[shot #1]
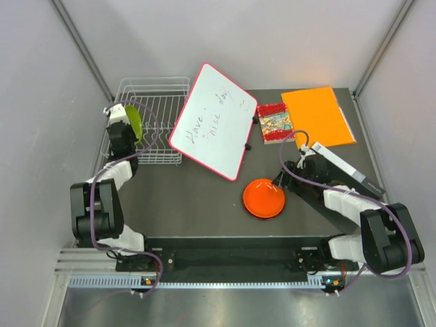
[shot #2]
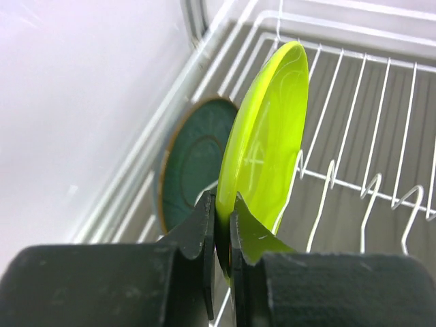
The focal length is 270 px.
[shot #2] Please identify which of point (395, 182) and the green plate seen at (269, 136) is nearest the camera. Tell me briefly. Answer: The green plate seen at (269, 136).
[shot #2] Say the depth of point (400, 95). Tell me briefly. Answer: That's 12.9 inches.
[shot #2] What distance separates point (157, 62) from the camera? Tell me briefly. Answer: It's 15.4 inches away.
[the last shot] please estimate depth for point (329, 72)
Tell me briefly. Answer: Point (329, 72) sits about 13.9 inches away.
